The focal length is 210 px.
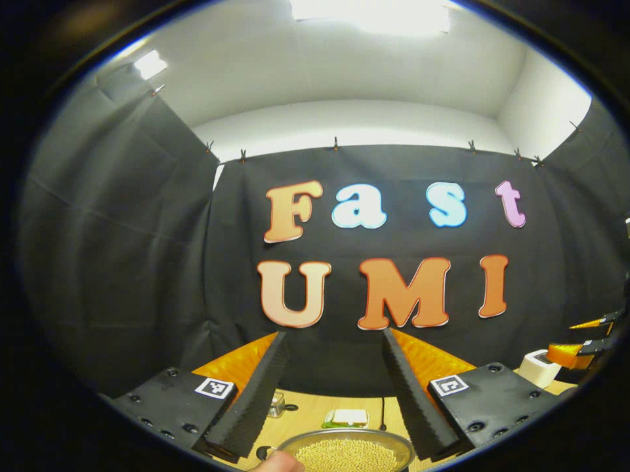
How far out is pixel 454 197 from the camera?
577 millimetres

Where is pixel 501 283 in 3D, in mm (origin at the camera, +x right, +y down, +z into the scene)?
(579, 171, 447)

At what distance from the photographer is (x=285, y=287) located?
2.224ft

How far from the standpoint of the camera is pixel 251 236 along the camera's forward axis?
2.448ft

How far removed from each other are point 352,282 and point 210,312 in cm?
57.0

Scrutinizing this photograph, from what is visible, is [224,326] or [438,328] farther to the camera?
[224,326]

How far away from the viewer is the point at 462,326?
47.3cm

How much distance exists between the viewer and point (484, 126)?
1073 millimetres

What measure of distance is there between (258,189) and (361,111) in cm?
106.8

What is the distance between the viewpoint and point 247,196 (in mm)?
765

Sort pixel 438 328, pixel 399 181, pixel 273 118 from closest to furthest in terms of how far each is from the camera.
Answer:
pixel 438 328, pixel 399 181, pixel 273 118

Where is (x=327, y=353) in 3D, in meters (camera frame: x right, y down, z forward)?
(0.033, 0.413, 0.554)

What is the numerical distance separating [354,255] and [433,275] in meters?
0.255

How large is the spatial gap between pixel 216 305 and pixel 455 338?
864 mm

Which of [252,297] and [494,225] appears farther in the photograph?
[252,297]

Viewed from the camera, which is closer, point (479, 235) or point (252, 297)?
point (479, 235)

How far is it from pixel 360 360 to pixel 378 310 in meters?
0.200

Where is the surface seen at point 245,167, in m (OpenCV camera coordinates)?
(-0.290, -0.320, 0.795)

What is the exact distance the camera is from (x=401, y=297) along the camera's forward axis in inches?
21.58

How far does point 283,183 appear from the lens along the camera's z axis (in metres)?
0.763

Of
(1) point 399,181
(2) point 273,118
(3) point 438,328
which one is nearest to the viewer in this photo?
(3) point 438,328

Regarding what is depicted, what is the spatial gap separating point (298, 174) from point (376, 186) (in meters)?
0.295

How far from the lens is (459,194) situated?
1.883 ft
